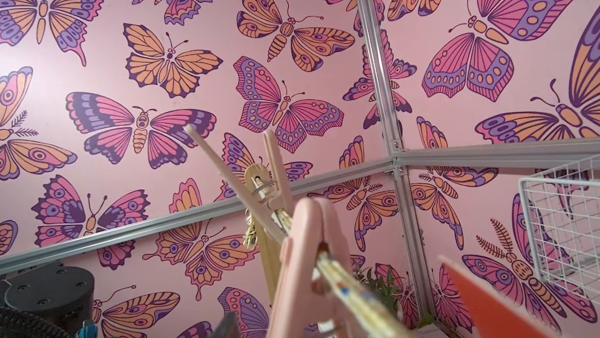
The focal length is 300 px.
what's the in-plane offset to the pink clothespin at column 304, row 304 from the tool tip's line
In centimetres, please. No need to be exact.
left 0 centimetres, up 2 centimetres

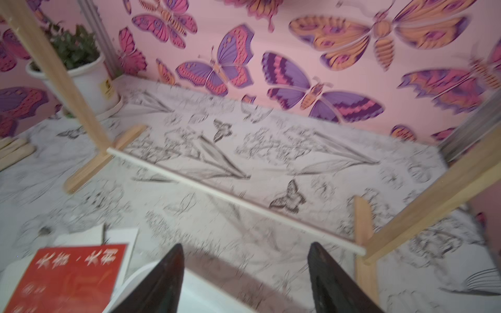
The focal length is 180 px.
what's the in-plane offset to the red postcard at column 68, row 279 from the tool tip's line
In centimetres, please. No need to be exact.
left 28 centimetres, down 20 centimetres

